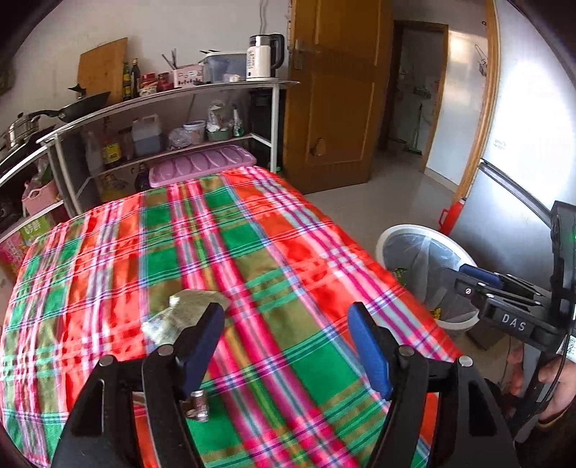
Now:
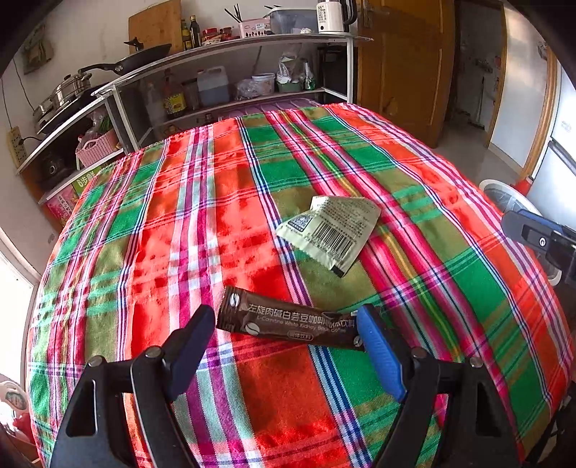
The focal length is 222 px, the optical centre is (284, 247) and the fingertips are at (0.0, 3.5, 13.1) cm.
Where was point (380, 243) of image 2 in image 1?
[222, 336]
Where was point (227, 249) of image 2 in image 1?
[115, 338]
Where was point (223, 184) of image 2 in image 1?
[117, 276]
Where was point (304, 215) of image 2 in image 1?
[161, 314]
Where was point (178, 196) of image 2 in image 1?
[88, 283]
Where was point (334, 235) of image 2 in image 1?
[178, 333]
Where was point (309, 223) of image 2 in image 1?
[162, 323]
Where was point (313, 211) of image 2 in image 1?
[167, 310]
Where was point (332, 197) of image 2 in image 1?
[188, 294]
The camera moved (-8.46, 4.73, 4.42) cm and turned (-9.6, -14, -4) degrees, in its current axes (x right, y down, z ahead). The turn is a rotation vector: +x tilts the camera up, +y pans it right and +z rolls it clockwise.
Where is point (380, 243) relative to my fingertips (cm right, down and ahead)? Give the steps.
Same point in image 1: (222, 336)
Lens distortion: too large to triangulate
Depth by eye: about 15.5 cm
Right of the camera: about 7.1 cm
Down from the camera: about -0.3 cm
From the fingertips = (right, down, depth) - fingertips = (7.1, -0.3, 15.5) - (0.0, 3.5, 13.1) = (7.1, -3.8, 2.4) cm
Between the fingers? no
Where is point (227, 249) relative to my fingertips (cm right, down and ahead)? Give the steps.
Same point in image 1: (115, 338)
Lens distortion: too large to triangulate
Depth by eye: about 16.0 cm
Right of the camera = (x - centre x) * depth / focal length = (227 - 284) * 16.0 / 222 = -4.1 cm
Down from the camera = (y - centre y) * depth / focal length = (249 - 247) * 16.0 / 222 = 0.1 cm
From the fingertips = (right, down, depth) - fingertips = (-4.1, 0.1, 16.0) - (0.0, 3.5, 13.1) = (-4.1, -3.4, 2.9) cm
Between the fingers? no
